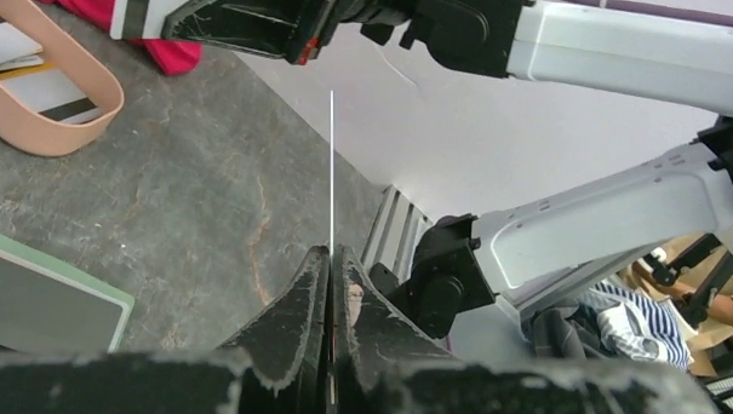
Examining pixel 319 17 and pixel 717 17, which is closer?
pixel 319 17

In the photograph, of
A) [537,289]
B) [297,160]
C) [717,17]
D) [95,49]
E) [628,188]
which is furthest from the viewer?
[537,289]

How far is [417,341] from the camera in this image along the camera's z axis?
3.18 inches

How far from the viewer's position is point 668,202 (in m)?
0.40

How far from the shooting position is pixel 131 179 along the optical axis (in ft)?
1.43

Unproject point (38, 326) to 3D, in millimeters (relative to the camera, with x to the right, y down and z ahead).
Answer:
(-191, 69, 294)

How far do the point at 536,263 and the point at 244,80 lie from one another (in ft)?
1.46

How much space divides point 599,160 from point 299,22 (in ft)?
1.83

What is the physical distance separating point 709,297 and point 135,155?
138.7cm

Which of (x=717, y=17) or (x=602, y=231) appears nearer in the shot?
(x=717, y=17)

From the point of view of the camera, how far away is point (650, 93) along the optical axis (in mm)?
365

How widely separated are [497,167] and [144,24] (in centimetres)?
59.1

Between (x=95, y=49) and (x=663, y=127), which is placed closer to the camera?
(x=95, y=49)

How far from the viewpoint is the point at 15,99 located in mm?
342

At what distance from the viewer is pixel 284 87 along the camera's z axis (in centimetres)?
74.8

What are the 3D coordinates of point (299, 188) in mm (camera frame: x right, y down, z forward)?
(-80, -23, 620)

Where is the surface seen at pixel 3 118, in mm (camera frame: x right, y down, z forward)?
(-256, -63, 351)

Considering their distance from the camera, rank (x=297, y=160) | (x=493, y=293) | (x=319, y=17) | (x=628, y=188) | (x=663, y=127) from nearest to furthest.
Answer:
(x=319, y=17)
(x=628, y=188)
(x=493, y=293)
(x=297, y=160)
(x=663, y=127)

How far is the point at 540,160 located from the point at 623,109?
4.82 inches

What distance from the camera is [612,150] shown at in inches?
28.87

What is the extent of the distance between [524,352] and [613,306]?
18.1cm

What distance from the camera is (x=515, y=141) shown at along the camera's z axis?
0.75 m

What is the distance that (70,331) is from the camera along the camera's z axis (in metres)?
0.30
